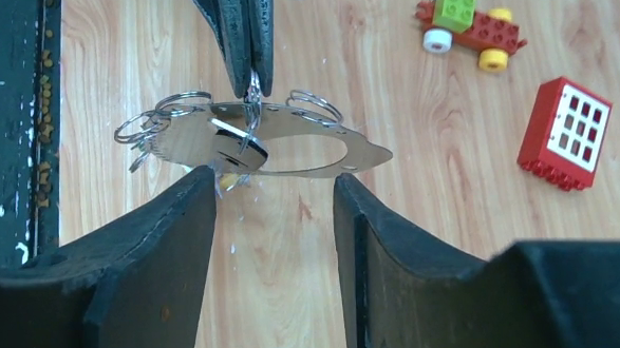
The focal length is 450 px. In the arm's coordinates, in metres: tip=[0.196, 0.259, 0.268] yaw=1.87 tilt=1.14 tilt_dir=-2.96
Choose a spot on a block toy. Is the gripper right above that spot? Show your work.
Block toy: pixel (561, 146)
Spot straight below the gripper: (212, 217)
Gap right in the image ~ 0.329 m
Gap up in the image ~ 0.068 m
Image right, in the arm's axes = (cos(yaw), sin(yaw)) = (cos(1.87), sin(1.87)) = (-0.295, 0.956)
Image up, in the arm's axes = (-sin(yaw), cos(yaw)) = (-0.956, -0.295)
Move = gap right * image right + gap up * image up = 0.329 * (-0.295, 0.956) + 0.068 * (-0.956, -0.295) = (-0.162, 0.294) m
New position = tip + move = (0.196, 0.259) + (-0.162, 0.294) = (0.034, 0.553) m
Length of the move = sqrt((-0.162)**2 + 0.294**2) = 0.336 m
Lined up (within 0.02 m)? 0.336 >= 0.02, so no
